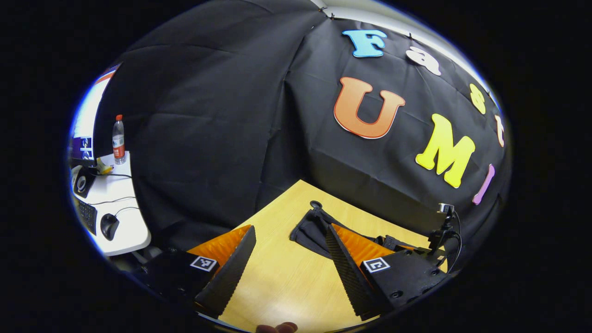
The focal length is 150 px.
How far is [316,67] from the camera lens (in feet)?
1.839

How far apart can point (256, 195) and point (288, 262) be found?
0.592 m

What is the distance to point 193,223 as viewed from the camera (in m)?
0.698

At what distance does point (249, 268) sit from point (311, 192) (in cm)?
46.7

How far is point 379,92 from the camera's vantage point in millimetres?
497

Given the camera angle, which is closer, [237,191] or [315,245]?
[315,245]

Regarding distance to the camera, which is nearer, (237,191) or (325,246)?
(325,246)

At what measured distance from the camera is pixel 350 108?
22.56 inches

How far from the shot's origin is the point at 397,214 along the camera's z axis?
1.923 feet

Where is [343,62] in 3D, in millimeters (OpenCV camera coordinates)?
(246, -612, 516)

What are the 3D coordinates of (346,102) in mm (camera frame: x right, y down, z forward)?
(234, -347, 572)

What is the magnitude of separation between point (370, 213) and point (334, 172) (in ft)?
0.977

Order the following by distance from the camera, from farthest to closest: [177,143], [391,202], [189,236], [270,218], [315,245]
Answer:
[189,236] > [391,202] > [177,143] > [270,218] > [315,245]

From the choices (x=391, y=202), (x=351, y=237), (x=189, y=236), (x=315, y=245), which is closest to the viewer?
(x=351, y=237)

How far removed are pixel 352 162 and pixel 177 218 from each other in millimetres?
1016

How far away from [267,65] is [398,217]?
42.41 inches

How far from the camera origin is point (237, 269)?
8.1 centimetres

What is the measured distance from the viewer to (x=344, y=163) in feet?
2.082

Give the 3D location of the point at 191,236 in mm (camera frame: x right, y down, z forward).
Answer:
(-670, 486, 700)

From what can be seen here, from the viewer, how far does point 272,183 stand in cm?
84.2

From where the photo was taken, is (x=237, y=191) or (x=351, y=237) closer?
(x=351, y=237)

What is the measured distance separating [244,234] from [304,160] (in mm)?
633

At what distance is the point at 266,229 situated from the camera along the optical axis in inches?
14.90
